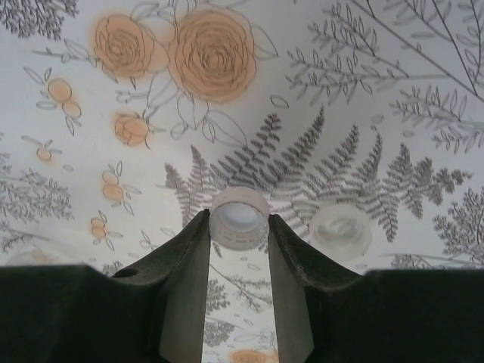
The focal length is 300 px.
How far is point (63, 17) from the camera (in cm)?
13.1
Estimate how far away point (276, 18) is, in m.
0.122
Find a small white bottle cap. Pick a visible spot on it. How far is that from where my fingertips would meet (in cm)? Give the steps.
Where the fingertips would meet: pixel (239, 218), depth ≈ 14.9 cm
Small white bottle cap: pixel (239, 211), depth ≈ 13.7 cm
Forward = object depth − fingertip depth = 13.7 − 14.9 = -1.2 cm
Right of the fingertips ≈ 0.0 cm
Down from the fingertips ≈ -0.5 cm
Distance = √(forward² + right² + down²) = √((-1.2)² + 0.0² + (-0.5)²) = 1.3 cm
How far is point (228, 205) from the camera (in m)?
0.136
